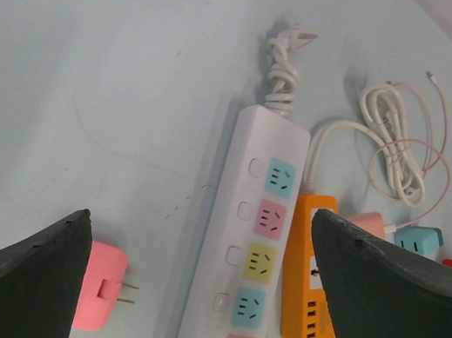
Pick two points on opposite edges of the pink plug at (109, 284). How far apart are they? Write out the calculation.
Actual size ≈ 6.3 cm
Opposite edges: (98, 330), (118, 249)
Size in the image = √((118 − 98)² + (330 − 249)²) = 83 px
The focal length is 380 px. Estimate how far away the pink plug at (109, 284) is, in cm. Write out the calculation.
Depth = focal length × actual size ÷ size in the image = 380 × 6.3 ÷ 83 = 28.8 cm
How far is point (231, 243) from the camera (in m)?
0.335
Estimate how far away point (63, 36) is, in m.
0.299
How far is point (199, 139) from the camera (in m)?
0.358
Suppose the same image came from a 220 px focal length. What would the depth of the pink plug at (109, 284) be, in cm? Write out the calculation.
Depth = focal length × actual size ÷ size in the image = 220 × 6.3 ÷ 83 = 16.7 cm
